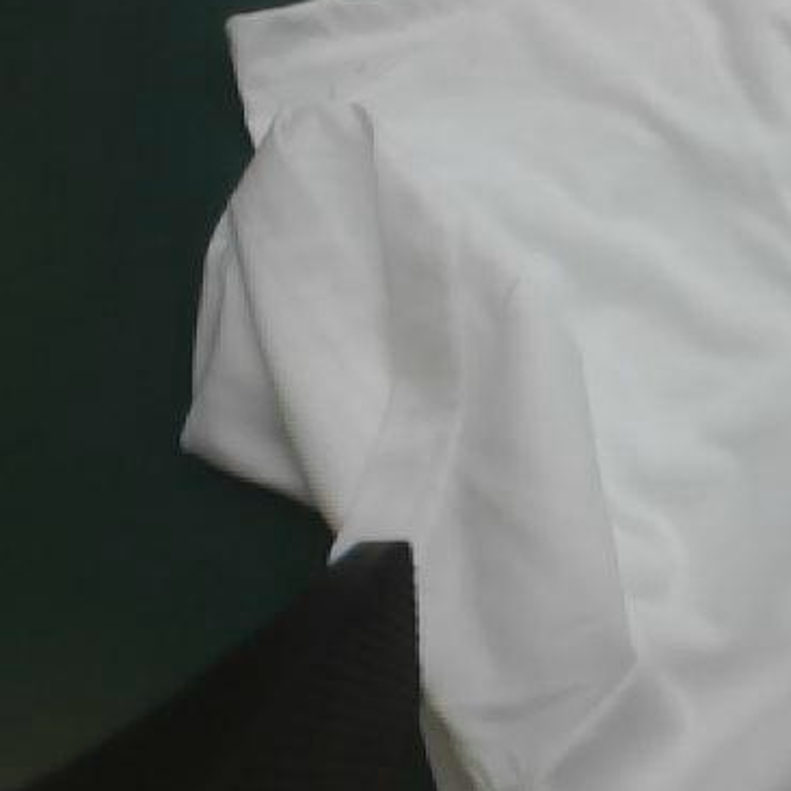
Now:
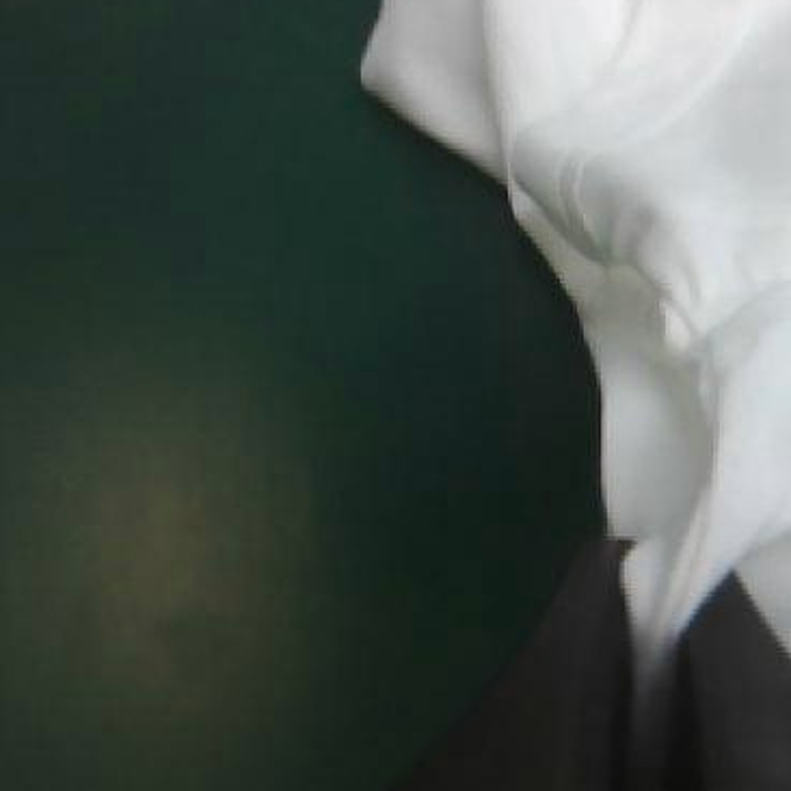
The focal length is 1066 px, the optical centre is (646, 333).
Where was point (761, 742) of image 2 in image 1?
on the gripper
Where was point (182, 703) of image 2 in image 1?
out of view
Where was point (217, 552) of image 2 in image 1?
out of view
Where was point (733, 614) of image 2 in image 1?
on the gripper
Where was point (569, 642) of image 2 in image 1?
on the gripper
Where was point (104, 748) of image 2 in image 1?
out of view
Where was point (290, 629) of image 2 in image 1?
out of view
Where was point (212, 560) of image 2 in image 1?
out of view
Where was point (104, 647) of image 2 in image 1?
out of view
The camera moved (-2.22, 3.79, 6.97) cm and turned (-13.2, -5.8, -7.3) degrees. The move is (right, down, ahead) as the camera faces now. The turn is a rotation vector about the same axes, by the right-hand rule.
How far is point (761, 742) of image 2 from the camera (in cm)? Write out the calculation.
Match in image 1: it moves with the camera, so can't triangulate
Depth ~ 7.7 cm
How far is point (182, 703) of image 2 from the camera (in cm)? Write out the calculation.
Match in image 1: out of view, so can't triangulate
Depth ~ 22.8 cm
